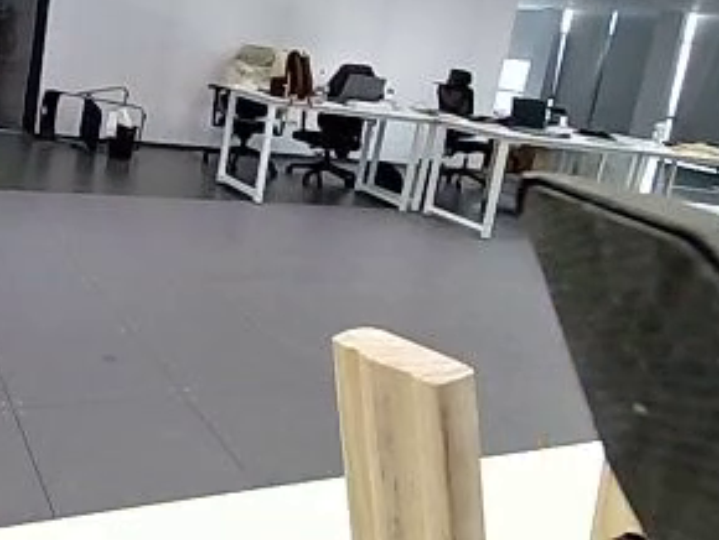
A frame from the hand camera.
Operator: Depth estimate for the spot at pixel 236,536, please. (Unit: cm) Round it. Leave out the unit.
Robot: 51
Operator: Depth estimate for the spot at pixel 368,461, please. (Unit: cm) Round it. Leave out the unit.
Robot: 22
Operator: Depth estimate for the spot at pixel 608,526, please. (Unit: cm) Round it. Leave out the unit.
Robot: 34
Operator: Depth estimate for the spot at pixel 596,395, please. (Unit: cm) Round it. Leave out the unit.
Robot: 10
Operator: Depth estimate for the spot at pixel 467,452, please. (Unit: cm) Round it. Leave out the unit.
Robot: 21
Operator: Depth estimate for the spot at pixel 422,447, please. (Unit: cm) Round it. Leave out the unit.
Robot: 21
